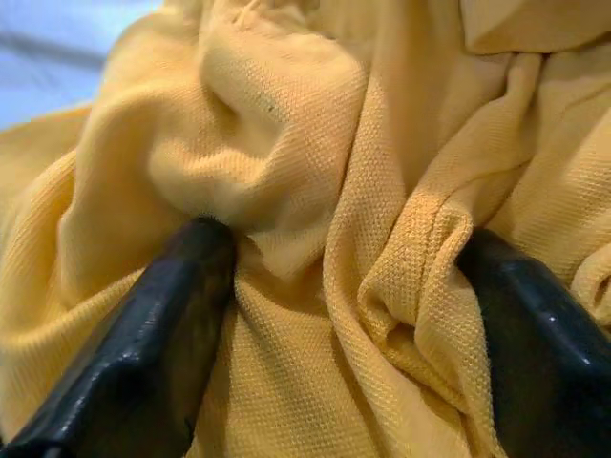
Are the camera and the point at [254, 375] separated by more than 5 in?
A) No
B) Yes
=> A
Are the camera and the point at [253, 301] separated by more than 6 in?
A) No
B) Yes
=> A
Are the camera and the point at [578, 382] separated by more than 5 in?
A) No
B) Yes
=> A
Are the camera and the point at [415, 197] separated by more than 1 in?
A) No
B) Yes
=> B
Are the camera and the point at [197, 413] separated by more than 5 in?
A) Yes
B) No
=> B
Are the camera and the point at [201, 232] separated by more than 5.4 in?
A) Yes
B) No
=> B
